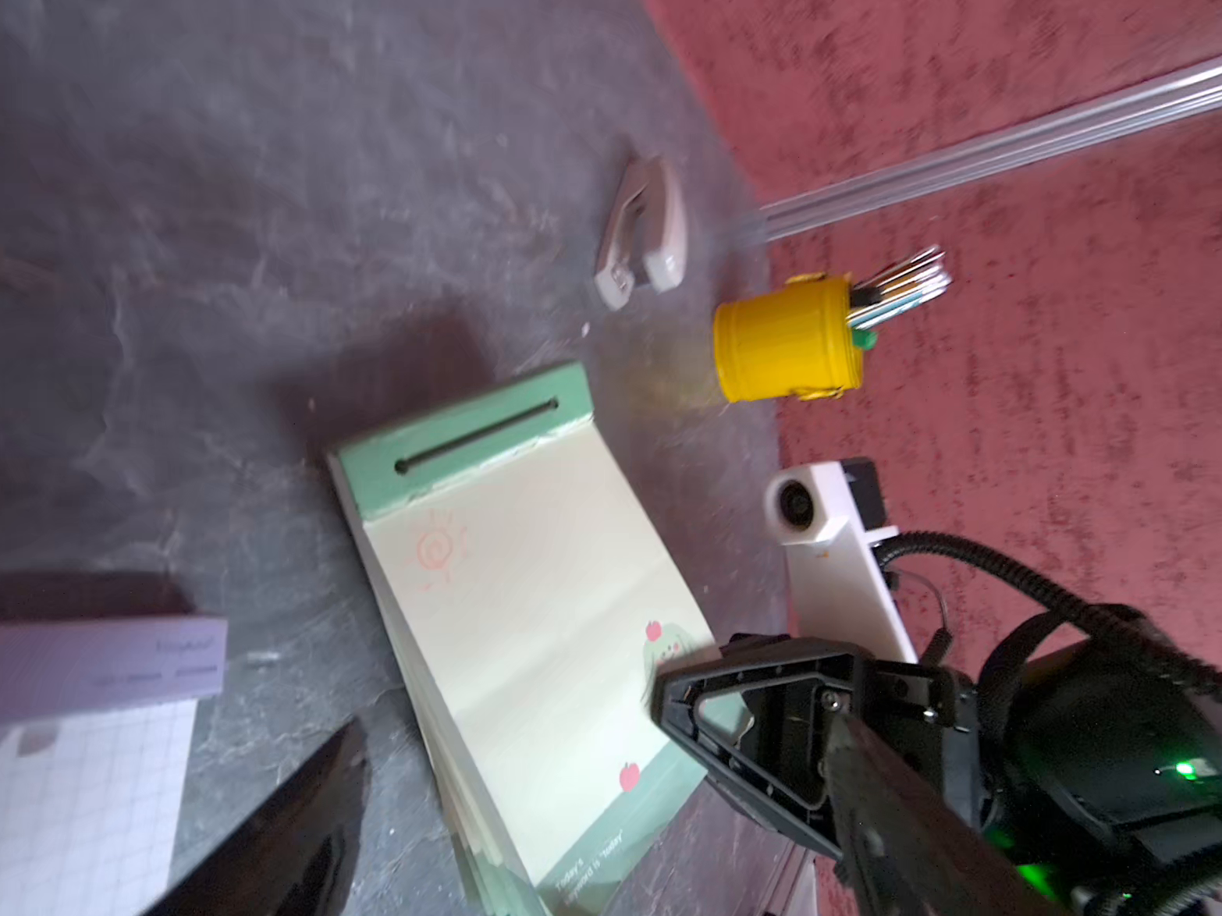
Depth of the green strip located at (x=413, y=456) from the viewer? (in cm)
The green strip located at (x=413, y=456) is at a depth of 15.4 cm.

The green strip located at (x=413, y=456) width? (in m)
The green strip located at (x=413, y=456) is roughly 0.020 m across.

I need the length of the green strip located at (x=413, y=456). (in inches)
The estimated length of the green strip located at (x=413, y=456) is 3.5 in.

